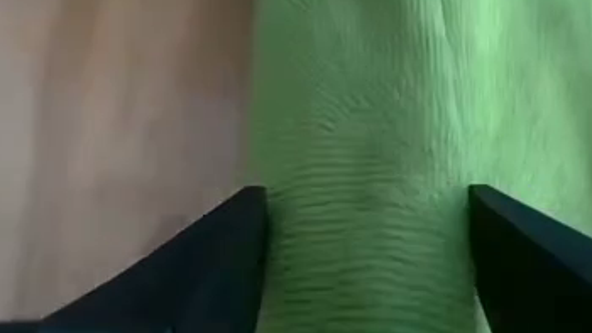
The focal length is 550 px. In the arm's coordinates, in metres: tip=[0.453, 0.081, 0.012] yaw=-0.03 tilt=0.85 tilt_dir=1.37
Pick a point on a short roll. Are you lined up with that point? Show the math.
Short roll: at (362, 232)
Going straight down, the gripper lands at: (369, 208)
Gap right in the picture ≈ -0.003 m
Gap up in the picture ≈ -0.006 m
Picture right, in the arm's axes = (cos(yaw), sin(yaw)) = (cos(-0.03), sin(-0.03)) = (1.000, -0.030)
Picture up, in the arm's axes = (-sin(yaw), cos(yaw)) = (0.030, 1.000)
Move = gap right × picture right + gap up × picture up = -0.003 × (1.000, -0.030) + (-0.006) × (0.030, 1.000) = (-0.003, -0.006) m
Goal = tip + move = (0.453, 0.081) + (-0.003, -0.006) = (0.450, 0.075) m
Distance to move = √((-0.003)² + (-0.006)²) = 0.007 m
Lined up (within 0.02 m)? 0.007 < 0.02, so yes
